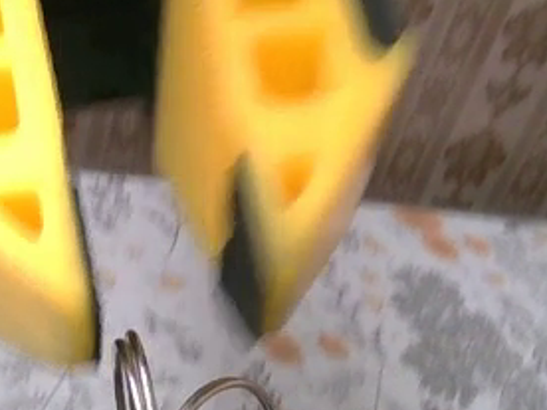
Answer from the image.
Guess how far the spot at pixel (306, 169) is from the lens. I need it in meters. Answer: about 0.095 m
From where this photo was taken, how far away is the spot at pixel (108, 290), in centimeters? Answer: about 52.4 cm
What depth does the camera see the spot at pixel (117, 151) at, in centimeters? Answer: about 71.7 cm
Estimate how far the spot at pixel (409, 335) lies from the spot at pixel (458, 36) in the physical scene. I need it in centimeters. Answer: about 29.9 cm
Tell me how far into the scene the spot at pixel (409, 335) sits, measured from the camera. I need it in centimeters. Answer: about 58.3 cm
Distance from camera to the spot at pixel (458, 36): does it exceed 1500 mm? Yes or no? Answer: no
